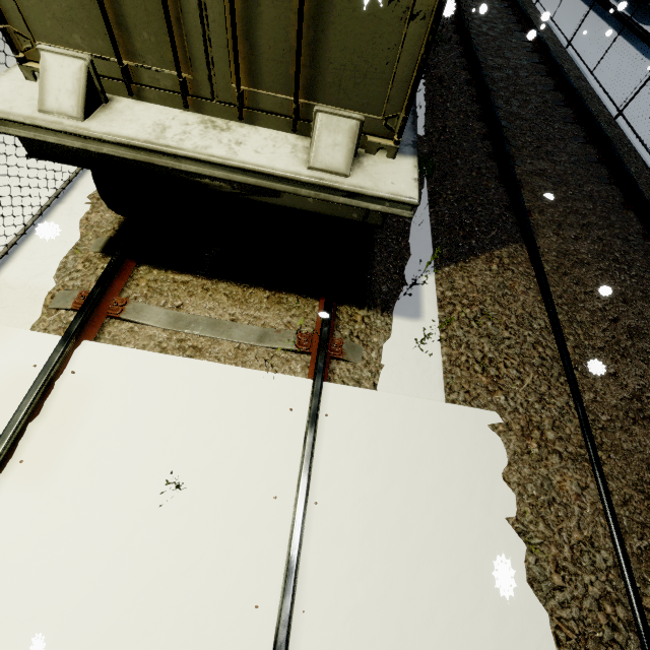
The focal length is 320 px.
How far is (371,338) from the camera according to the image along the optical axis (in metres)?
3.33

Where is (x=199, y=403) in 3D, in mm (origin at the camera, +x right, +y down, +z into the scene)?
(-1019, 640, 2641)

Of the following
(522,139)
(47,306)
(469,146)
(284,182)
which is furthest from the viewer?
(522,139)

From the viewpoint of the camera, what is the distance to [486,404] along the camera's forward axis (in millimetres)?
2998

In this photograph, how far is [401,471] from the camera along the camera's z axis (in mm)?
2578

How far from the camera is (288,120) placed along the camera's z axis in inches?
86.5

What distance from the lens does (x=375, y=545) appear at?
230cm

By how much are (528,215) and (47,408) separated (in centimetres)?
559

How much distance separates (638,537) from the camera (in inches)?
98.9

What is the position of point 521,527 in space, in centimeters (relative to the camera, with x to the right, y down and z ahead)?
(150, 155, 248)

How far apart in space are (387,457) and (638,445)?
7.67 ft

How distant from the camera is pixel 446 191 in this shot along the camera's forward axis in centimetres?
477

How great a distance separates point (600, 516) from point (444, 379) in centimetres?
152

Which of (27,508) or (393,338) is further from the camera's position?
(393,338)

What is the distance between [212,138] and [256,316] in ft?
5.32

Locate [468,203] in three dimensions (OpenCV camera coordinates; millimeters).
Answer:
(2035, -1718, 4602)

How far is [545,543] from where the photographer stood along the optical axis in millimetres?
2424

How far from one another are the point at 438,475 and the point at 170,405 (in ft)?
7.28

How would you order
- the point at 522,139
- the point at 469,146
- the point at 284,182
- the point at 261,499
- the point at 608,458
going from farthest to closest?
the point at 522,139 → the point at 469,146 → the point at 608,458 → the point at 261,499 → the point at 284,182

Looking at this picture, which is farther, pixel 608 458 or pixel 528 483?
pixel 608 458

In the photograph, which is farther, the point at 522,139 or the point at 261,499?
the point at 522,139

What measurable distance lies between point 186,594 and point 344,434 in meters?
1.45

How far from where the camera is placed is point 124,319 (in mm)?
3021
